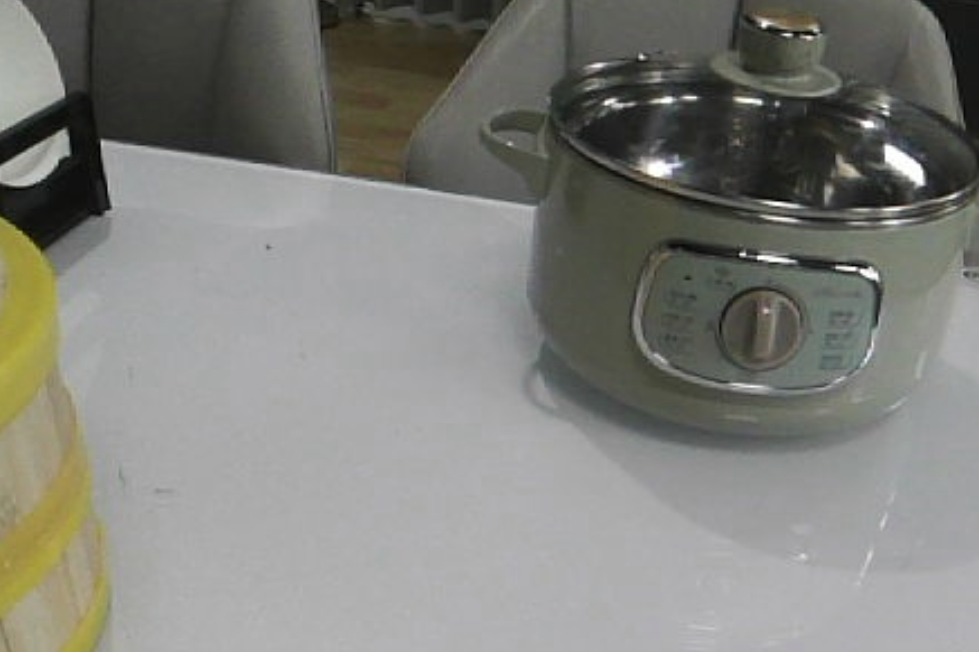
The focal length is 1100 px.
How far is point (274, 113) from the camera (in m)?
0.867
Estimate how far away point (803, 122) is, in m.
0.583
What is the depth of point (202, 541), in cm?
48.9
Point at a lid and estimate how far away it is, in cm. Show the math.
Pixel: (729, 108)
Edge pixels: (551, 99), (962, 130)
Span in pixels = sqrt((962 - 551)^2 + (130 - 99)^2) = 412 px
Physical span ≈ 23.2 cm
Distance from the camera = focal length * physical span / span in pixels = 1100 * 23.2 / 412 = 61.9 cm
